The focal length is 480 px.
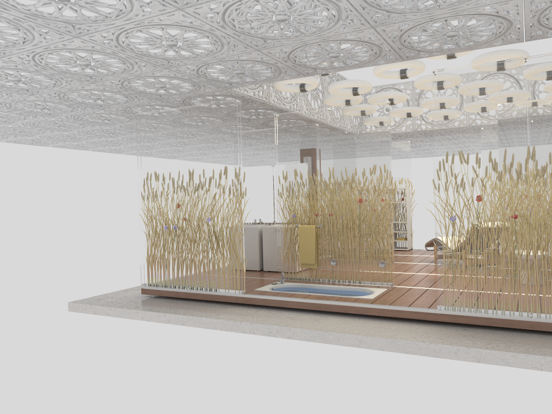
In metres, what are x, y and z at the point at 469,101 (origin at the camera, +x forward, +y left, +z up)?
(5.01, -2.02, 1.10)

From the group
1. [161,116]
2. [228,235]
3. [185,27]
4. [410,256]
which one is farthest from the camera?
[410,256]

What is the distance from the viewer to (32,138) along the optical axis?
10.8 m

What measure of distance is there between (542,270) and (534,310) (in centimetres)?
41

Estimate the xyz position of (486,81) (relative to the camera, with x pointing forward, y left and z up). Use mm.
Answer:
(4922, -2167, 1290)

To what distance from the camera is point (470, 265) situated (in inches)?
198

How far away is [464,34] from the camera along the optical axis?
461 cm

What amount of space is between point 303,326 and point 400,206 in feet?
22.9

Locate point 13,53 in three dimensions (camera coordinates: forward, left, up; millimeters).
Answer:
(4820, 2644, 1546)

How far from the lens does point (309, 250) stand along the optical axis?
7.18m

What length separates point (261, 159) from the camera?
357 inches

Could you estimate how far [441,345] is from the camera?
14.9ft

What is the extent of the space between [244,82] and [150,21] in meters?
2.25

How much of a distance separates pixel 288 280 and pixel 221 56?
370cm

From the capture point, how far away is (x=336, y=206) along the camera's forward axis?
7.05m

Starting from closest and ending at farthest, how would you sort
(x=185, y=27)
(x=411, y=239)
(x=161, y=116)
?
(x=185, y=27)
(x=161, y=116)
(x=411, y=239)

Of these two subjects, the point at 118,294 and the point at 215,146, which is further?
the point at 118,294

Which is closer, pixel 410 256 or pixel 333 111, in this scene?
pixel 333 111

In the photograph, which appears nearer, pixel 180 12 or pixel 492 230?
pixel 180 12

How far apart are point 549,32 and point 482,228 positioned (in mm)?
2001

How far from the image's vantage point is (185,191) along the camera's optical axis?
6793mm

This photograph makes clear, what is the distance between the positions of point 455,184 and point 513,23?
1.62 meters

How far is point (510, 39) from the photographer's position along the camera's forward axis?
4.76 metres
